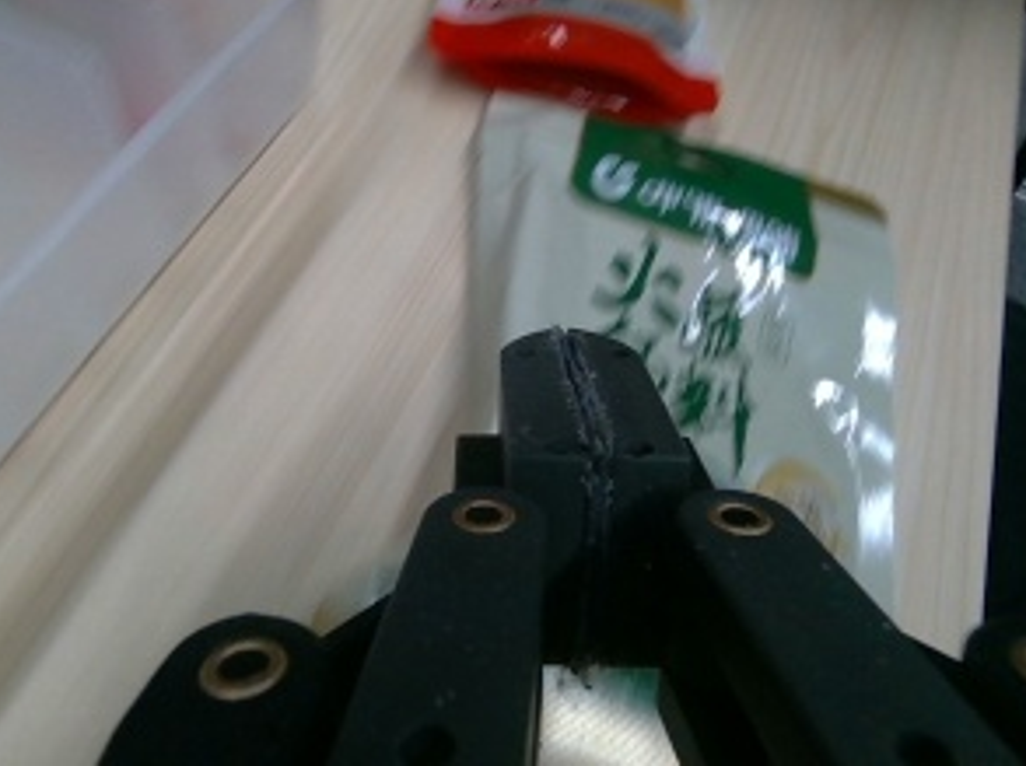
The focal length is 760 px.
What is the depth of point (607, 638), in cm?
7.6
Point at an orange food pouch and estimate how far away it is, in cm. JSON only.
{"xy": [565, 22], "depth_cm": 22.7}
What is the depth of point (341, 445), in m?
0.174
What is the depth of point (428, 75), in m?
0.234
